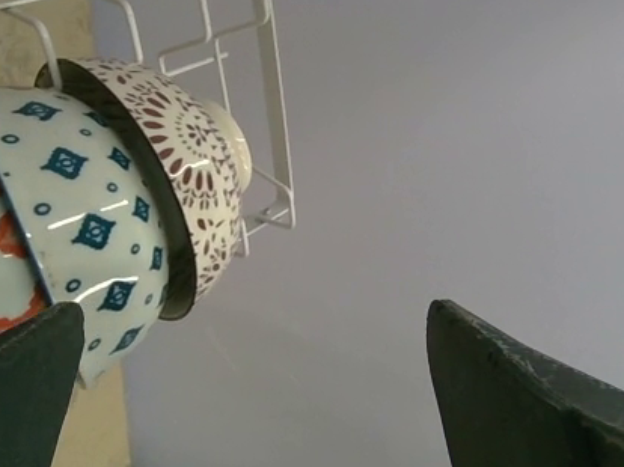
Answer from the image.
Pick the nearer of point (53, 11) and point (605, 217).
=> Point (53, 11).
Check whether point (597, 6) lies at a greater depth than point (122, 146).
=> Yes.
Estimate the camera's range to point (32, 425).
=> 11.5 cm.
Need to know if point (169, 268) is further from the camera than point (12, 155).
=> Yes.
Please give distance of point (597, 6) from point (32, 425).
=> 61.0 cm.
